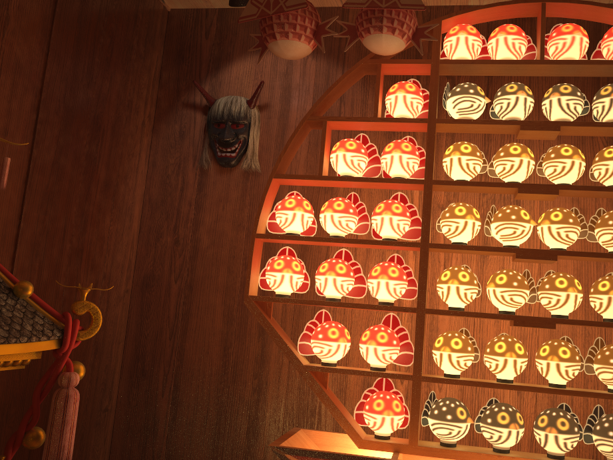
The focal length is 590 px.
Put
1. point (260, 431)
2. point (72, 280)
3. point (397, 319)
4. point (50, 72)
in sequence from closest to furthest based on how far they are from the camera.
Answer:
point (397, 319) < point (50, 72) < point (72, 280) < point (260, 431)

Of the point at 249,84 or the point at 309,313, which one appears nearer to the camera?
the point at 309,313

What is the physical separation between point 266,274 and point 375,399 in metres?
0.57

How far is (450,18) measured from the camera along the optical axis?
6.85ft

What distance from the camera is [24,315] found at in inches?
55.1

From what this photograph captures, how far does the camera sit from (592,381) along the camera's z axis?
2.35 metres

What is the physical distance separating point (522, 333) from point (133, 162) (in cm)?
192

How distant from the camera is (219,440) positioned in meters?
2.65

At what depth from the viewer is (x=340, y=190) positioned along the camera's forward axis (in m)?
2.72

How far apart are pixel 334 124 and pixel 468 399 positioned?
1.28 metres

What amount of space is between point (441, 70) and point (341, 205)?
2.03 feet

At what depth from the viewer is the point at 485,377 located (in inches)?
96.3

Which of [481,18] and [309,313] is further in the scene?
[309,313]

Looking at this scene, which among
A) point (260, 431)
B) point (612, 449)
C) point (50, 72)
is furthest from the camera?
point (260, 431)

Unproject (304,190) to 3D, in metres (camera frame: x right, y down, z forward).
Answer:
(-0.01, -0.19, 2.76)

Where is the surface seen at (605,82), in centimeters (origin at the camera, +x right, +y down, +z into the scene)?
(132, -66, 253)

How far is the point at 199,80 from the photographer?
2.97 m

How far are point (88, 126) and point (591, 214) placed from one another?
2139 millimetres

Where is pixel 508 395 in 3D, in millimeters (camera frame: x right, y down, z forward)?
(846, 691, 2415)

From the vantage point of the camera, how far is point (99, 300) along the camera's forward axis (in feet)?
8.55

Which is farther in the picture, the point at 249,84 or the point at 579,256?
the point at 249,84

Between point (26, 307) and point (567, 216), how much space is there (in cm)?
160

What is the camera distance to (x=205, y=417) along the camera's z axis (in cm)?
268
